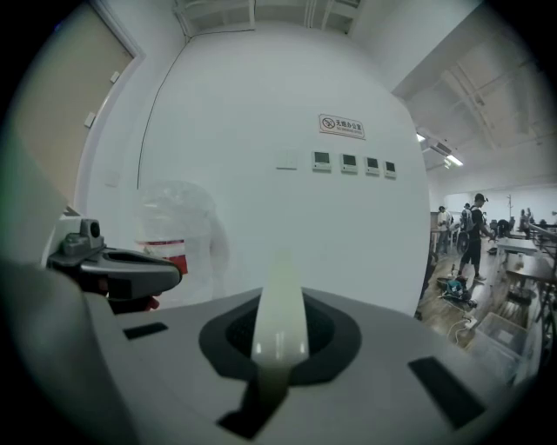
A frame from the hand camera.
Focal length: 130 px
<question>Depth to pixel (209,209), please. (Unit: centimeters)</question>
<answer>34.8 cm</answer>
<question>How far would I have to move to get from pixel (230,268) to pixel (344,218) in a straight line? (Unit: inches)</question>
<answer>21.4 in</answer>
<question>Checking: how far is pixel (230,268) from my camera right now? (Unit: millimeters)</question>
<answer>523 mm</answer>
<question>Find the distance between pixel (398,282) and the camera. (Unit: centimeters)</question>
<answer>56.9 cm</answer>
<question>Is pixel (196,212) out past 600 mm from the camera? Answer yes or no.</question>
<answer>no</answer>
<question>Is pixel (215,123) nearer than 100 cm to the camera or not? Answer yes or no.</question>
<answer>yes</answer>
